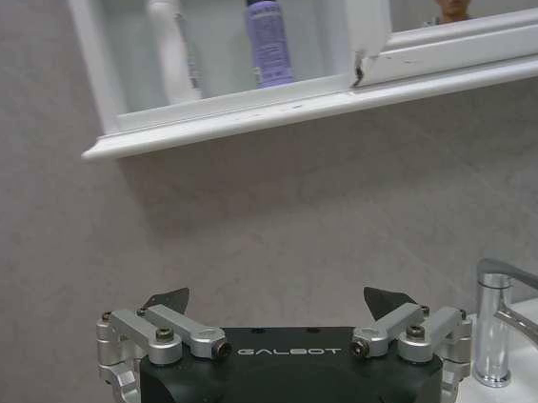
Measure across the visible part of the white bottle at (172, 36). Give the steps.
Actual span ≈ 3.4 cm
Opposite edges: (155, 40), (185, 34)
Span in pixels = √((185 − 155)² + (40 − 34)²) = 31 px
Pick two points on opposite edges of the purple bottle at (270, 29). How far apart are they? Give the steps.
Actual span ≈ 4.0 cm
Opposite edges: (249, 34), (283, 27)
Span in pixels = √((283 − 249)² + (34 − 27)²) = 35 px
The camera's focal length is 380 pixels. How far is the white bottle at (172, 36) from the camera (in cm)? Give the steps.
Depth = focal length × actual span / span in pixels = 380 × 3.4 / 31 = 41.7 cm
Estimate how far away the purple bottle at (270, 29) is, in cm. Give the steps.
Depth = focal length × actual span / span in pixels = 380 × 4.0 / 35 = 43.4 cm
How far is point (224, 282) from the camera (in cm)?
55.5
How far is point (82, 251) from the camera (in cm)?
52.1
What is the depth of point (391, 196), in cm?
56.4
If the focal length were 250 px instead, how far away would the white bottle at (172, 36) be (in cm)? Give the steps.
Depth = focal length × actual span / span in pixels = 250 × 3.4 / 31 = 27.4 cm
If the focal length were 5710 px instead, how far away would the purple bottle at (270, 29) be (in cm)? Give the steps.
Depth = focal length × actual span / span in pixels = 5710 × 4.0 / 35 = 652.6 cm
